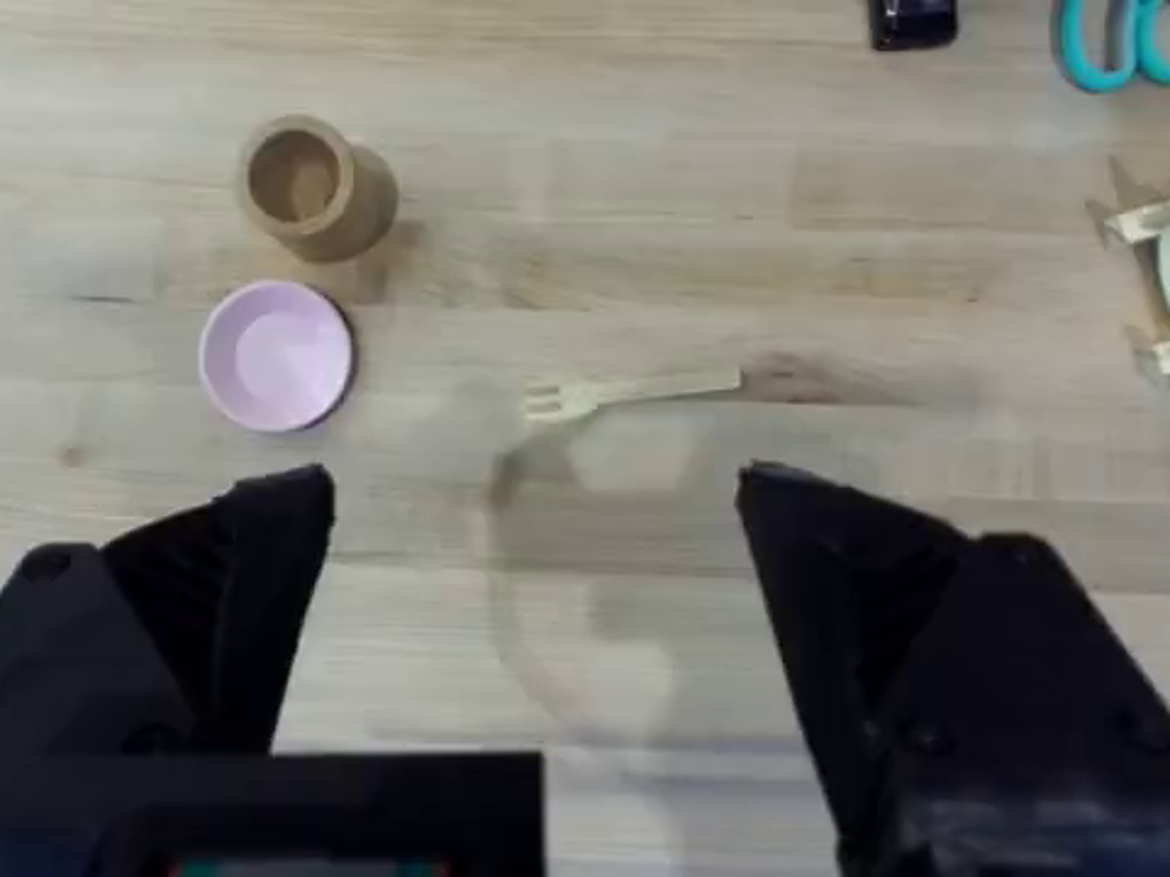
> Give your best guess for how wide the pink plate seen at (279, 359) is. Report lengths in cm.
8.2 centimetres
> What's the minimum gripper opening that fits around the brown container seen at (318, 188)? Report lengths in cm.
7.7 centimetres
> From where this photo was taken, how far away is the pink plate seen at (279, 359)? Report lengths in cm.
46.9 centimetres
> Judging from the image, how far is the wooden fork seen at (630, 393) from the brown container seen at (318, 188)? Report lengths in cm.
18.7 centimetres
